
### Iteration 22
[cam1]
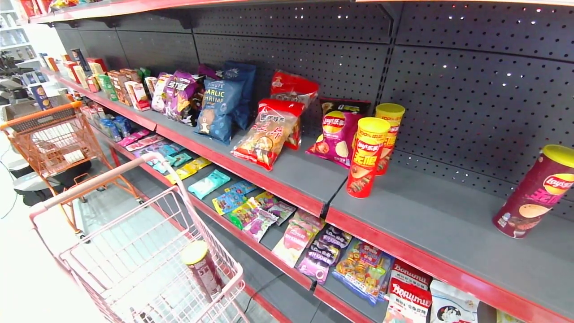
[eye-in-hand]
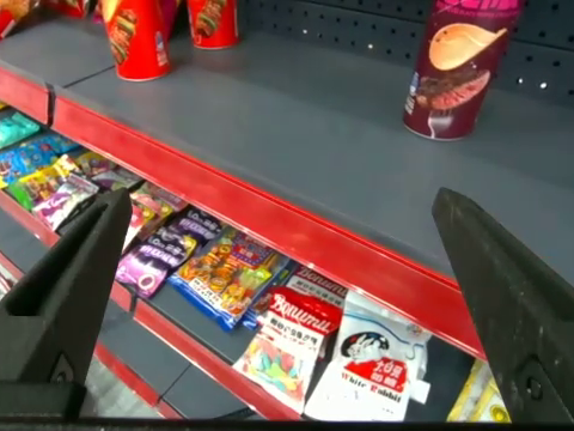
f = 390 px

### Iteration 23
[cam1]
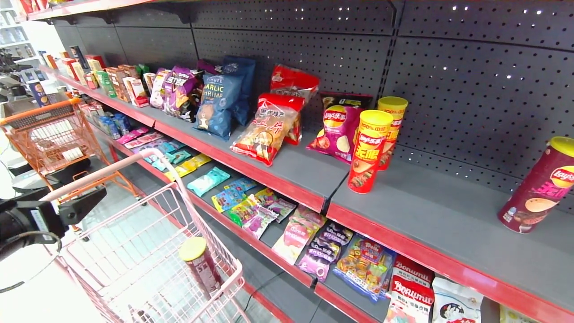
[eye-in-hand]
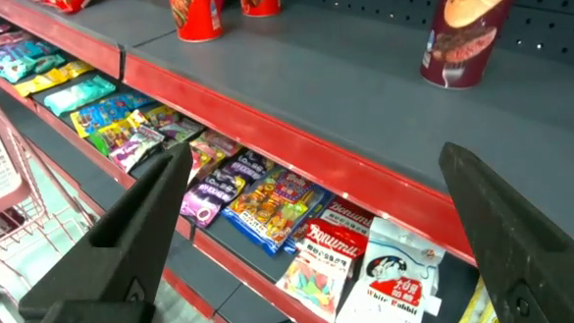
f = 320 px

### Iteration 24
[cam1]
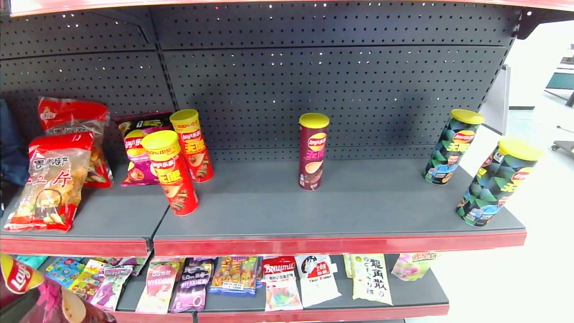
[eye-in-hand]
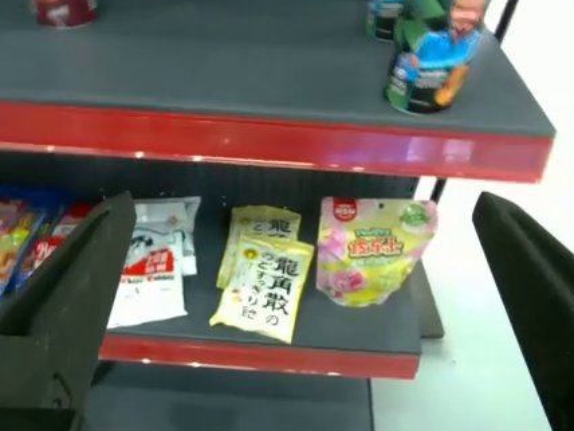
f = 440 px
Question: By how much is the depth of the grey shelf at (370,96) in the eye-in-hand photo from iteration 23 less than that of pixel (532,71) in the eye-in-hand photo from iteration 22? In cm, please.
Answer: 10.5 centimeters

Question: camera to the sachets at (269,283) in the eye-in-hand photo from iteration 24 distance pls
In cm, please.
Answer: 75.1 centimeters

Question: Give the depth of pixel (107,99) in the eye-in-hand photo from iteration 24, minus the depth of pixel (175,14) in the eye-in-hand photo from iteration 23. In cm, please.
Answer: -6.5 centimeters

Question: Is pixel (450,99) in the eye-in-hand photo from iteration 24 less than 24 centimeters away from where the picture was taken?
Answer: no

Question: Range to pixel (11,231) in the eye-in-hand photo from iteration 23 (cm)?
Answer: 59.7 centimeters

